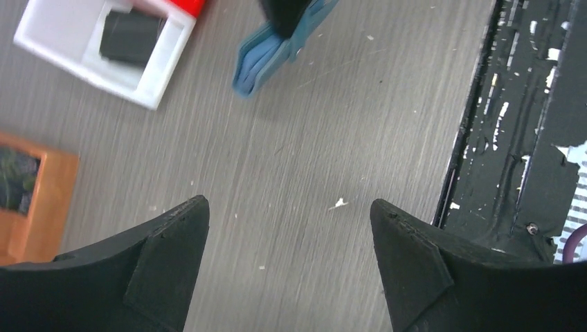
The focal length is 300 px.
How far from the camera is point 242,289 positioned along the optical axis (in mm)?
361

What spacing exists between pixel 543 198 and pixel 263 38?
0.303 meters

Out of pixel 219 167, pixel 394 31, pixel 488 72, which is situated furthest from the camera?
pixel 219 167

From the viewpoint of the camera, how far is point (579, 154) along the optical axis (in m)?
0.285

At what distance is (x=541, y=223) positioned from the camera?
289 millimetres

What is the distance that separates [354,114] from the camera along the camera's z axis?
1.109ft

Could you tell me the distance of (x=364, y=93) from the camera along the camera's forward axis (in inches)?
13.24

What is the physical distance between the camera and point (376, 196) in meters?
0.330

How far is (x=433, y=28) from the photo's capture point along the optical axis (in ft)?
1.056

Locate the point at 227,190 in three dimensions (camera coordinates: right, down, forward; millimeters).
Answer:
(-81, 28, 371)

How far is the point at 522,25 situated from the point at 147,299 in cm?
39.5

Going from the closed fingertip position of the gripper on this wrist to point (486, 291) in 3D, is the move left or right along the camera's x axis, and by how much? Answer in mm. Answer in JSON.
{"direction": "right", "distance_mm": 42}

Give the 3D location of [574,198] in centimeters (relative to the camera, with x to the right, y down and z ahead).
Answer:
(27.0, 3.0, 28.4)

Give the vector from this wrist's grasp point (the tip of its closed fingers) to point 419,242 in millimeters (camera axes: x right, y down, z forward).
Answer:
(41, 5, -59)

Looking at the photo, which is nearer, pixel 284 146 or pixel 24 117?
pixel 284 146

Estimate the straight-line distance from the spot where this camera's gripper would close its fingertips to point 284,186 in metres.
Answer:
0.205

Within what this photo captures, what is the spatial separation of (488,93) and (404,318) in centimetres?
29.1

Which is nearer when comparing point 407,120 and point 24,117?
point 407,120

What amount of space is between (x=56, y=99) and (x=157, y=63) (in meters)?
0.209

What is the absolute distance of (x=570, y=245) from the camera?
28.3cm

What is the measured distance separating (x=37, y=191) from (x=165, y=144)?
17.1 centimetres

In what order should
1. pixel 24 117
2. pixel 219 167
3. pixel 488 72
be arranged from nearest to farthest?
pixel 488 72, pixel 219 167, pixel 24 117

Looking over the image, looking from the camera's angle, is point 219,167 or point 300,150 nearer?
point 300,150

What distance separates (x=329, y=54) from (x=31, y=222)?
43.1cm

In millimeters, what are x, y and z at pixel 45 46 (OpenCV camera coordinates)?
(-312, -153, 372)

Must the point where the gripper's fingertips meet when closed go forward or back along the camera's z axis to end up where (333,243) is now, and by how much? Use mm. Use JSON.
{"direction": "forward", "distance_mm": 189}

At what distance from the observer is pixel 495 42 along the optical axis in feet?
1.007
